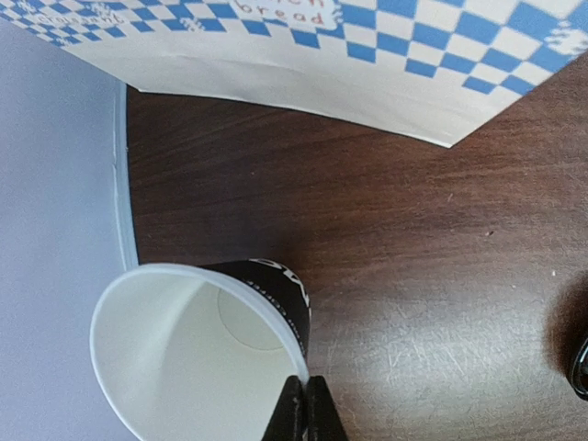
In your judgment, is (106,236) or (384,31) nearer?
(384,31)

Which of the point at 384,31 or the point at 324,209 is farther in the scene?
the point at 324,209

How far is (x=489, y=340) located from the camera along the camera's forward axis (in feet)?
0.671

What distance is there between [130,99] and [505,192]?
345mm

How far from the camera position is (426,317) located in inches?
8.47

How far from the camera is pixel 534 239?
0.190 metres

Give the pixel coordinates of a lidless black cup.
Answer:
(197,349)

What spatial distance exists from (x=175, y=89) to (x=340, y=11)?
197mm

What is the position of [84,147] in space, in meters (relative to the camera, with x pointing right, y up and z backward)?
(-0.210, 0.079, -0.240)

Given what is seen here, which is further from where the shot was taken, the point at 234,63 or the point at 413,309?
the point at 413,309

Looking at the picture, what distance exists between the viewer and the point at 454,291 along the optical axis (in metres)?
0.209

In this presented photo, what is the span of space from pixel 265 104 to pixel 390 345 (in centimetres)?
21.3

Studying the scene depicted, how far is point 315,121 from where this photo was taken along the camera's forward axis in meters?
0.221

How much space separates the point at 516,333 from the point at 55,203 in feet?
1.330

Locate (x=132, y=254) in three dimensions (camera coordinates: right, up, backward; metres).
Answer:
(-0.166, -0.024, -0.273)

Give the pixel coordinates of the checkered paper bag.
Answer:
[367, 63]

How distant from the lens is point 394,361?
224mm

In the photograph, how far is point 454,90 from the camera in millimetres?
108

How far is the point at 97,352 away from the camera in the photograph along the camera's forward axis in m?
0.097
